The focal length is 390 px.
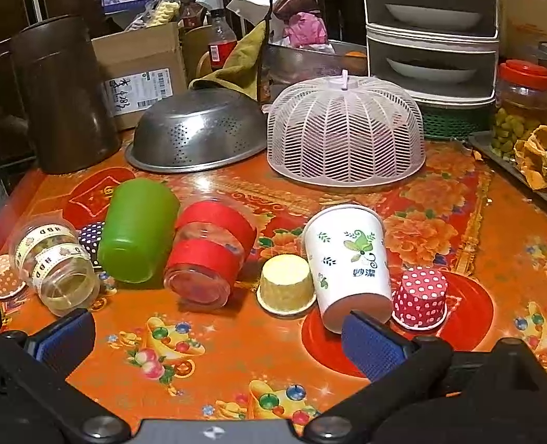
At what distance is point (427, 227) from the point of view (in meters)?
0.39

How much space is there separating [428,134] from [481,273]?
1.021 ft

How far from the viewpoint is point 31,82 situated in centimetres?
50.4

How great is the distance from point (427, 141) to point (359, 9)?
31.96 inches

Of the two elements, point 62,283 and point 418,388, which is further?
point 62,283

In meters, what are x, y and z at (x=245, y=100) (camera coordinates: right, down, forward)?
(-0.041, -0.191, 0.593)

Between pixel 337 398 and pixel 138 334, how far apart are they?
0.17 m

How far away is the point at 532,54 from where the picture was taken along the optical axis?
28.46 inches

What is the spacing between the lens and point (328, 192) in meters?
0.46

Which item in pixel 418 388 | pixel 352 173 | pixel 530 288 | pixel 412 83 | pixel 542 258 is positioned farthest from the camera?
pixel 412 83

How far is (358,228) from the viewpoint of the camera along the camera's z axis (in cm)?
28.4

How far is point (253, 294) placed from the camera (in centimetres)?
33.0

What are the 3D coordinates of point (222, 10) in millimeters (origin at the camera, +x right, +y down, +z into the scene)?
(-91, -426, 694)

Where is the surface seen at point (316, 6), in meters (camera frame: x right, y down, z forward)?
(0.097, -0.424, 0.684)

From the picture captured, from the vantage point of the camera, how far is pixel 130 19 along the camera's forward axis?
3.225 feet

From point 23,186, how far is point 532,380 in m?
0.69

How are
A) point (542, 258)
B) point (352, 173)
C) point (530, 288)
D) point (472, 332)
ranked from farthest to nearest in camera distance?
1. point (352, 173)
2. point (542, 258)
3. point (530, 288)
4. point (472, 332)

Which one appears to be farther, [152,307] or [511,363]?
[152,307]

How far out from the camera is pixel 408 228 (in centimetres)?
39.3

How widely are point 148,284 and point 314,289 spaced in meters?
0.15

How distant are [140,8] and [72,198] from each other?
73.3cm

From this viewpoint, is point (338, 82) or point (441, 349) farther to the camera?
point (338, 82)

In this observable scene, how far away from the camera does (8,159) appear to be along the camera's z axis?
3.648 feet
